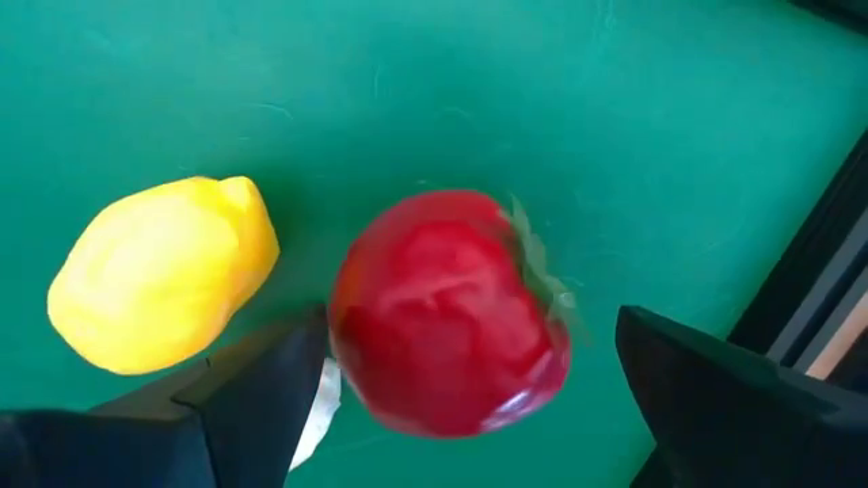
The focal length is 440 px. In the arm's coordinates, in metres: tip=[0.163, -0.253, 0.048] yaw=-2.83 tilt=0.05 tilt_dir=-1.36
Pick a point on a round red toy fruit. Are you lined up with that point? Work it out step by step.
Round red toy fruit: at (448, 315)
Spot straight below the gripper: (478, 322)
Error right in the picture ≈ -0.008 m
Error up in the picture ≈ 0.005 m
Picture right, in the arm's axes = (cos(yaw), sin(yaw)) = (cos(-2.83), sin(-2.83)) = (-0.952, -0.307)
Picture up, in the arm's axes = (-sin(yaw), cos(yaw)) = (0.307, -0.952)
Move = error right · picture right + error up · picture up = -0.008 · (-0.952, -0.307) + 0.005 · (0.307, -0.952) = (0.009, -0.002) m
Goal = tip + move = (0.163, -0.253) + (0.009, -0.002) = (0.172, -0.255) m
Length of the move = √(0.009² + (-0.002)²) = 0.009 m
Lined up (within 0.02 m)? 0.009 < 0.02, so yes
